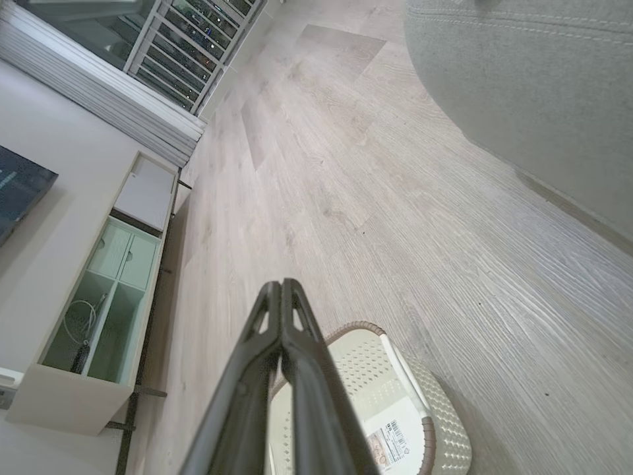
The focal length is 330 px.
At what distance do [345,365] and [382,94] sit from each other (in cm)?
85.1

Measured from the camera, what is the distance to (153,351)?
1732mm

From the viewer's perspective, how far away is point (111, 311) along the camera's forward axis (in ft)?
5.234

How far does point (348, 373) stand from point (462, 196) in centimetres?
39.2

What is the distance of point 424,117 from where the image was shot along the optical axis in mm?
851

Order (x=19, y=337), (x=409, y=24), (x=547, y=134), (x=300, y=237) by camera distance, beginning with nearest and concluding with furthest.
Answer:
(x=547, y=134) → (x=409, y=24) → (x=300, y=237) → (x=19, y=337)

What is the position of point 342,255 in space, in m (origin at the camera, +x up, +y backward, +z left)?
(-0.048, -0.853, -0.065)

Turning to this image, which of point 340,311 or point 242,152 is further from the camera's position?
point 242,152

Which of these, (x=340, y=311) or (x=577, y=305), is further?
(x=340, y=311)

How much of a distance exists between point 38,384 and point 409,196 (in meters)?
1.334

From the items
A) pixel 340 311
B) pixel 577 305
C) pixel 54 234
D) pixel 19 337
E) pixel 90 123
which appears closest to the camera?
pixel 577 305

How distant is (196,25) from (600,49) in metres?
4.463

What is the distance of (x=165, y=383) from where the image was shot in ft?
4.602

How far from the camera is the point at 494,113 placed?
1.082 ft

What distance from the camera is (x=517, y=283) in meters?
0.518

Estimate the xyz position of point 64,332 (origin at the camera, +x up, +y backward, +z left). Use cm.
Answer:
(-45.5, -142.5, 119.2)

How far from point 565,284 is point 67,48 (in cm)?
436.0

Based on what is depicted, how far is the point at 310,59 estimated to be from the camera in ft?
5.966

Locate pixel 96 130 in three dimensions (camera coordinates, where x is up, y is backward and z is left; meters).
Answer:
(1.089, -3.119, 2.239)

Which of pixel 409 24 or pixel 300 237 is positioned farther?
pixel 300 237

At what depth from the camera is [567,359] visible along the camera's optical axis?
1.420 ft

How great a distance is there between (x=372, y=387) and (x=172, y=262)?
200.1 cm

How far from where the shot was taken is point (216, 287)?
1.416 metres
